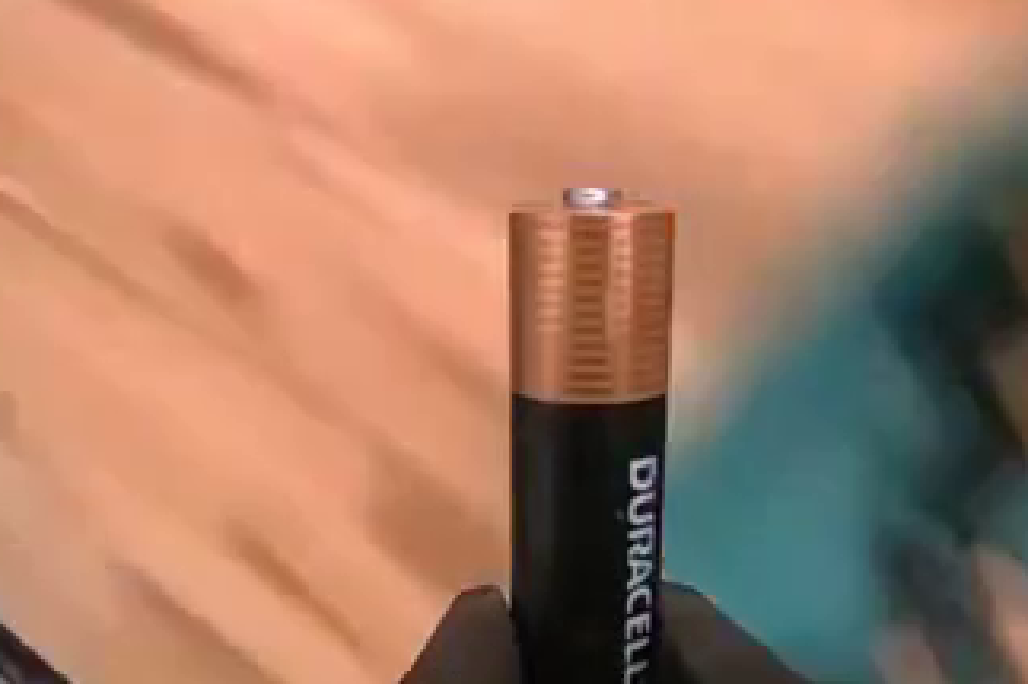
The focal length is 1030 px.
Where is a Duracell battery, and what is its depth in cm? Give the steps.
Location: (587, 456)
Edge pixels: (514, 466), (663, 466)
Size in pixels = 663 − 514 = 149 px
Actual size ≈ 1.3 cm
Distance = focal length × actual size ÷ size in pixels = 1030 × 1.3 ÷ 149 = 9.0 cm
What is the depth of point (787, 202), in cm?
28.7
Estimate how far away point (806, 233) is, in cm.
28.6
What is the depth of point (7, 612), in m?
0.549
